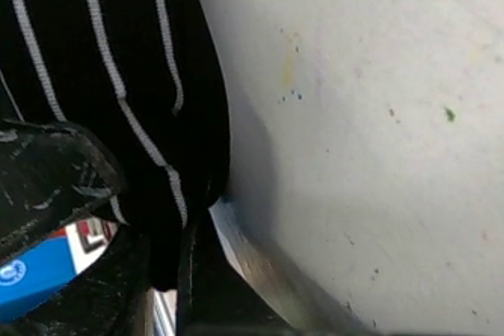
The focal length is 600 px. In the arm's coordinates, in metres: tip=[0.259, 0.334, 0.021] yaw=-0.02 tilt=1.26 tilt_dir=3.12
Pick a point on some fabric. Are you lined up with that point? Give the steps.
Fabric: pixel (92, 18)
Where the gripper would land if lowered vertically: (219, 205)
Error right in the image ≈ -0.011 m
Error up in the image ≈ 0.057 m
Image right, in the arm's axes = (cos(yaw), sin(yaw)) = (cos(-0.02), sin(-0.02)) = (1.000, -0.020)
Image up, in the arm's axes = (-sin(yaw), cos(yaw)) = (0.020, 1.000)
Move = error right × image right + error up × image up = -0.011 × (1.000, -0.020) + 0.057 × (0.020, 1.000) = (-0.010, 0.057) m
Target = tip + move = (0.259, 0.334) + (-0.010, 0.057) = (0.249, 0.391) m
Distance to move = √((-0.010)² + 0.057²) = 0.058 m
Lined up (within 0.02 m)? 0.058 ≥ 0.02, so no
